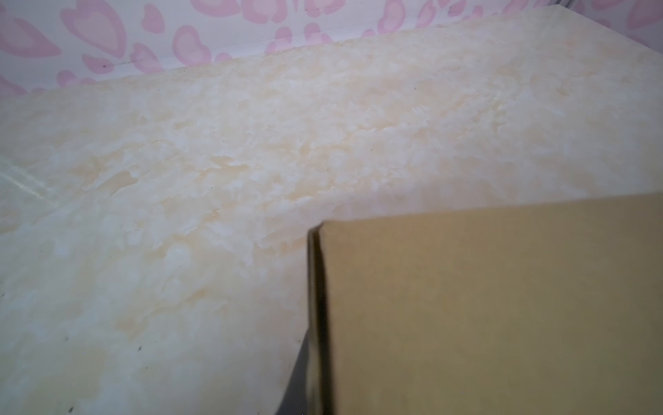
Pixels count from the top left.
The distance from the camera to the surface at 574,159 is 27 centimeters.
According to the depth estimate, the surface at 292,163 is 27 centimeters from the camera.
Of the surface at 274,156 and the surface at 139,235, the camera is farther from the surface at 274,156.
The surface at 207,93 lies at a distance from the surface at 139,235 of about 22 centimeters.
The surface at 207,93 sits 35 centimeters from the camera.
